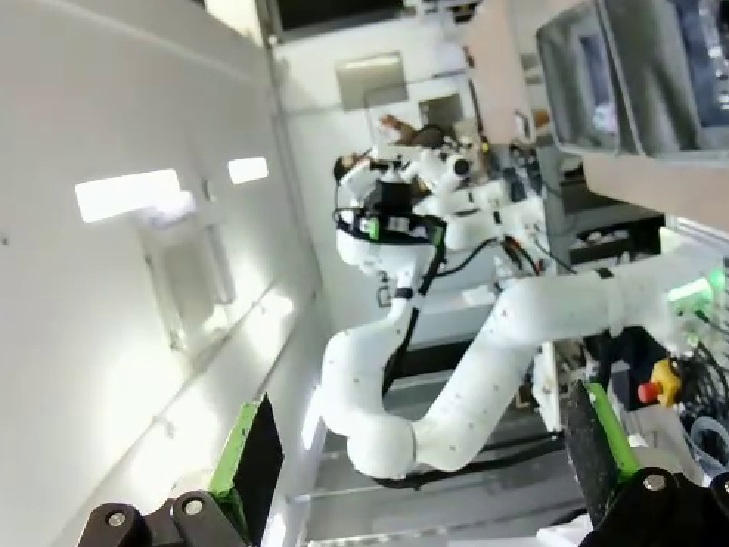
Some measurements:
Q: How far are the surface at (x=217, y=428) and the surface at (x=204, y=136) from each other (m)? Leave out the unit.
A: 1.97
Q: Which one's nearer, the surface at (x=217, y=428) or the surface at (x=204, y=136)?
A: surface at (x=217, y=428)
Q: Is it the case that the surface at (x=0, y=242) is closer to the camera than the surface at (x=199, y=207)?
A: Yes.
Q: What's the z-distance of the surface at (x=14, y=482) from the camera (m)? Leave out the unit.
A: 1.44
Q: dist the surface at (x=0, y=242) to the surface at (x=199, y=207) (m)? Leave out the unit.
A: 1.77
